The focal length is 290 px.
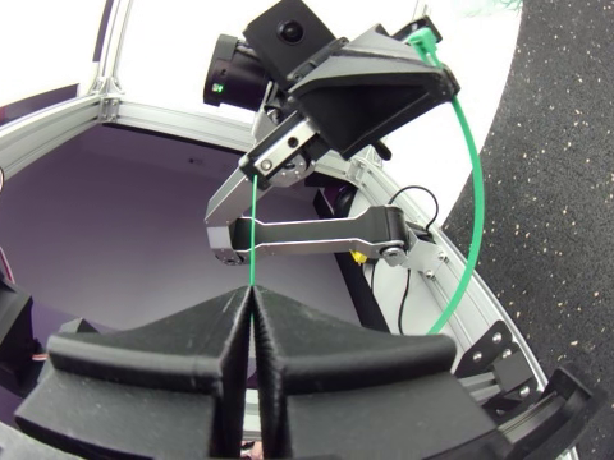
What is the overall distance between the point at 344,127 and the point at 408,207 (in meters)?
0.477

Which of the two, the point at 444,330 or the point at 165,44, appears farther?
the point at 165,44

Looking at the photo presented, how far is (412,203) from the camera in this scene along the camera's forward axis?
581 millimetres

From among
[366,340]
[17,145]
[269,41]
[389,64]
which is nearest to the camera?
[366,340]

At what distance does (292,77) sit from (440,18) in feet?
2.257

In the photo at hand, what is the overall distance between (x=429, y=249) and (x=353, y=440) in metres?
0.475

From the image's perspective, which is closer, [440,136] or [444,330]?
[444,330]

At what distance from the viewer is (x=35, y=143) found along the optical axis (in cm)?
32.6

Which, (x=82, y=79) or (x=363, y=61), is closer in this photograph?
(x=363, y=61)

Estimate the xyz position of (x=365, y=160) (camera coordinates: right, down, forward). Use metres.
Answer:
(0.163, -0.187, 0.770)

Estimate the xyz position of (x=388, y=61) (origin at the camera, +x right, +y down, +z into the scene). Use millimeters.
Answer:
(35, -65, 98)

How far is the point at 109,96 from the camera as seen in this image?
0.537 meters

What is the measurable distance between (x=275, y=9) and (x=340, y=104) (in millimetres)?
84

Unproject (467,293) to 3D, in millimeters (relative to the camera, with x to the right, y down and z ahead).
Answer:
(250, 98, 393)

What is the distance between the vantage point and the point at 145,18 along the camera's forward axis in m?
0.496

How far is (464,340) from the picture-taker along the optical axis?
1.221ft

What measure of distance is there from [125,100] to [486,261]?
834 millimetres

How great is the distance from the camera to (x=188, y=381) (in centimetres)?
3.6

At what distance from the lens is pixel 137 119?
23.84 inches

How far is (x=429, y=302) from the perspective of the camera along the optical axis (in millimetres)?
507

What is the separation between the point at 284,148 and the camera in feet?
0.518

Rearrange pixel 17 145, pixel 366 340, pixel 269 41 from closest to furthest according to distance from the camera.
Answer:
1. pixel 366 340
2. pixel 269 41
3. pixel 17 145

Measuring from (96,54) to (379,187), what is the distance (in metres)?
0.783
